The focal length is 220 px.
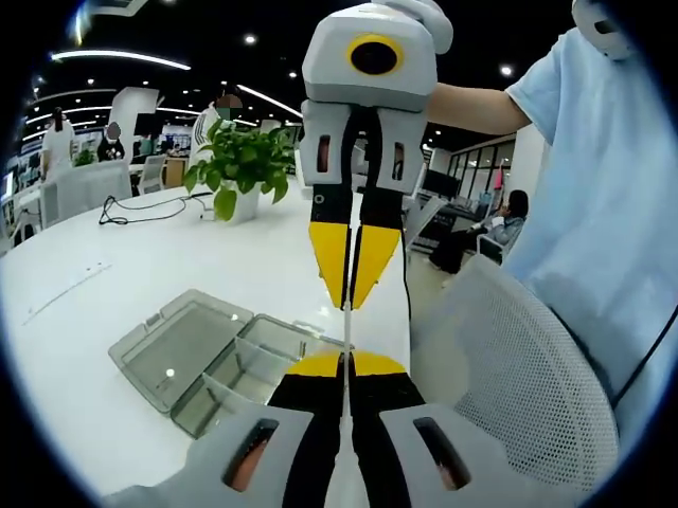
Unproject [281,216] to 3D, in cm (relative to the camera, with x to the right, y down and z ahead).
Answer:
(-22.2, -13.1, 75.9)

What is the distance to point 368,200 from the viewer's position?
4.65 inches

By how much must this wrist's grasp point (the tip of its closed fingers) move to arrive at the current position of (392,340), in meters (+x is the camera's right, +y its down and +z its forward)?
(0.067, 0.069, 0.190)

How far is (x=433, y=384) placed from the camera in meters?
0.238

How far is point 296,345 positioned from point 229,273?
218 mm

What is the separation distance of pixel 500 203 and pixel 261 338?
2.948 metres

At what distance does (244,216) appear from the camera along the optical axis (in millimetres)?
618

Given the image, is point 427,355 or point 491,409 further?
point 427,355

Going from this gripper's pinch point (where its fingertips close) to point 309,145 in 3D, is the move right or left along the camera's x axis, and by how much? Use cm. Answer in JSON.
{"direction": "left", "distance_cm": 2.4}

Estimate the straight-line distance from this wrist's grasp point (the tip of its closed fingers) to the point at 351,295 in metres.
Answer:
0.036

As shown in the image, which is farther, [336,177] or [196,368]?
[196,368]

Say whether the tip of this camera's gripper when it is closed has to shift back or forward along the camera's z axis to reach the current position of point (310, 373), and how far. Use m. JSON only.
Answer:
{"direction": "back", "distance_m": 0.032}

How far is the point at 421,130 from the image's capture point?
0.390 ft

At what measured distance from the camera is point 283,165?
0.585 meters

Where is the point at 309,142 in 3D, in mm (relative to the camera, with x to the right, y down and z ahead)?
(-21, -66, 121)

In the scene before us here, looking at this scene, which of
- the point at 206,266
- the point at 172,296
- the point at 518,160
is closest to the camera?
the point at 172,296

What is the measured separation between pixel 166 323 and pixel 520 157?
3171 mm

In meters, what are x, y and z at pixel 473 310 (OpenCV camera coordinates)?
(0.171, 0.076, 0.257)

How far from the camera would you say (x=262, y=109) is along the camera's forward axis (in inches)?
179.37

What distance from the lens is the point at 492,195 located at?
7.865ft

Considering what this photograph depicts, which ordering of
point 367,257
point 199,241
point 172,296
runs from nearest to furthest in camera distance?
point 367,257 → point 172,296 → point 199,241

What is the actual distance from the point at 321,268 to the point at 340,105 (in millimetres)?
102

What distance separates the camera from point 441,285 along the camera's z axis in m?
2.156

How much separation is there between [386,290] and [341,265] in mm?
340

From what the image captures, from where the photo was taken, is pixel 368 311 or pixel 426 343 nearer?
pixel 426 343

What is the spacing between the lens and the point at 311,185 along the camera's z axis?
120 mm

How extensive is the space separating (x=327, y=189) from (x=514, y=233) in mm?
2062
